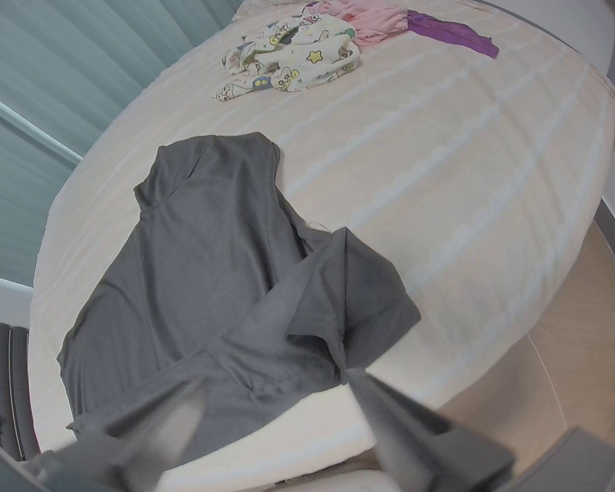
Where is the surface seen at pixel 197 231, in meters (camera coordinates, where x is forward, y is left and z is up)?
(0.247, 0.136, 0.021)

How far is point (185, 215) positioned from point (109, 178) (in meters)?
0.45

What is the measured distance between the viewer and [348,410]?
14.3 cm

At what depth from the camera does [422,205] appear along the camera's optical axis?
19.4 centimetres

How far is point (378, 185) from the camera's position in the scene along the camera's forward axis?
0.21 meters

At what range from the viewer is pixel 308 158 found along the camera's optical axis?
250mm

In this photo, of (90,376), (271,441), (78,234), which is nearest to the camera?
(271,441)

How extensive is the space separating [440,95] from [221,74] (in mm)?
503

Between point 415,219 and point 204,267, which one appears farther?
point 204,267

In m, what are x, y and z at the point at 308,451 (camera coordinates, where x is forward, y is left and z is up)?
(0.134, -0.008, -0.171)

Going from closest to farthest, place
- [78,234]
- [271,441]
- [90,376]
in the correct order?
[271,441], [90,376], [78,234]

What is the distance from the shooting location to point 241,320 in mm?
185

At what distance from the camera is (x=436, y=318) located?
156mm

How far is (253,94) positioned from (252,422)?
482 mm

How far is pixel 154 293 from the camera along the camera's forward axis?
0.23m

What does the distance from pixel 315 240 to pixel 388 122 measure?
0.584 feet

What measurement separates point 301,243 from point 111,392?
348 mm

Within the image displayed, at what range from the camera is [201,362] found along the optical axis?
0.18m

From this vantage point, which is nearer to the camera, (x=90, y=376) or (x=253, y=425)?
(x=253, y=425)

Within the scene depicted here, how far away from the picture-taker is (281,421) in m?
0.15

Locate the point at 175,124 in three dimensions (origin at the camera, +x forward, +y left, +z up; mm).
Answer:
(405, 293, 292)

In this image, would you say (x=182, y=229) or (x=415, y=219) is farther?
(x=182, y=229)

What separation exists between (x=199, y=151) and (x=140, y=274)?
0.682 ft
